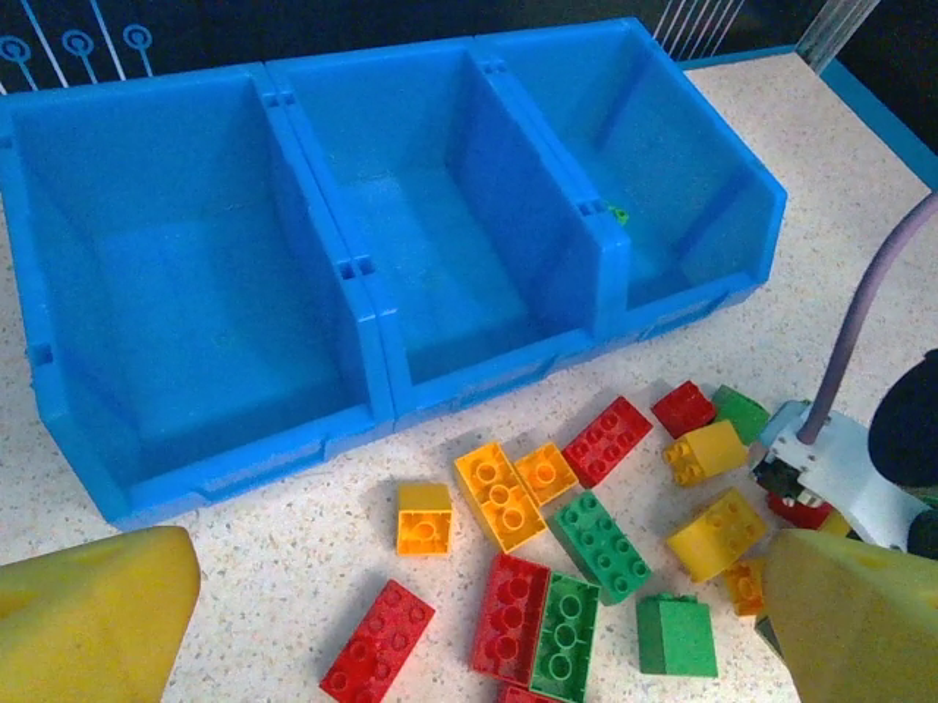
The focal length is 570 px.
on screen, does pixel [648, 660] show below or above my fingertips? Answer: In the camera image, pixel [648, 660] is below the fingertips.
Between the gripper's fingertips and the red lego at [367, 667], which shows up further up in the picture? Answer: The gripper's fingertips are further up in the picture.
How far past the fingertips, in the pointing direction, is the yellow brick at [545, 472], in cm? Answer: Still 22.8 cm.
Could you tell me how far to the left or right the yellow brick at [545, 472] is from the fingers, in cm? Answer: Something like 4.5 cm to the right.
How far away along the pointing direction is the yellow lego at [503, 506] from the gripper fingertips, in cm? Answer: It's 20.1 cm.
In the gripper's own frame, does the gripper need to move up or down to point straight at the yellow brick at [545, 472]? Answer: Go down.
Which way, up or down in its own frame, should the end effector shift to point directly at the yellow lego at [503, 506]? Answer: Move down.
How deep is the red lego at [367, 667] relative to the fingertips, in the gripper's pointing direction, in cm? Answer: Around 12.1 cm forward.
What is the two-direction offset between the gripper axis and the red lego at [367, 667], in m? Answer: It's 0.057 m to the left and 0.211 m down.
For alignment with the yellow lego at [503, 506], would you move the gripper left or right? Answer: right
